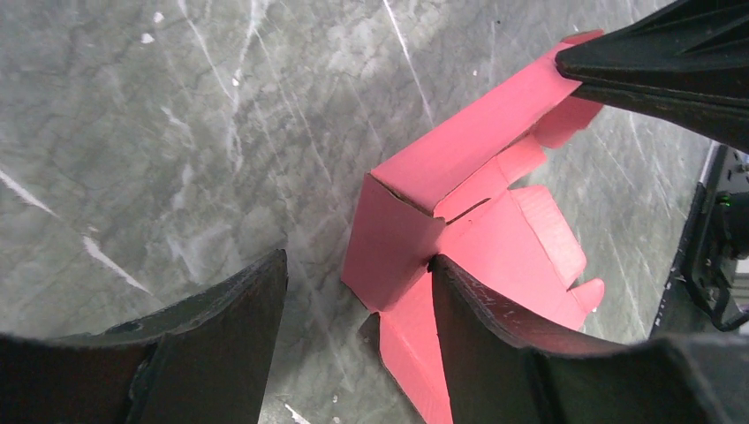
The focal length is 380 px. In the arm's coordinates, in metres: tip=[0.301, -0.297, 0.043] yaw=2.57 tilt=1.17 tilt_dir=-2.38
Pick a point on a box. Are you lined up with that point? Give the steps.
Box: pixel (393, 238)
Going straight down, the gripper lands at: (357, 259)
Gap right in the image: about 0.001 m
Gap up in the image: about 0.006 m
Image right, in the arm's axes = (cos(yaw), sin(yaw)) = (cos(2.57), sin(2.57)) = (-0.841, 0.541)
Image up, in the arm's axes = (-sin(yaw), cos(yaw)) = (-0.541, -0.841)
Move = gap right * image right + gap up * image up = 0.001 * (-0.841, 0.541) + 0.006 * (-0.541, -0.841) = (-0.004, -0.005) m
New position = tip + move = (0.301, -0.297) + (-0.004, -0.005) = (0.297, -0.302) m
Distance to move = sqrt((-0.004)^2 + (-0.005)^2) = 0.006 m
Lined up (within 0.02 m)? 0.006 < 0.02, so yes
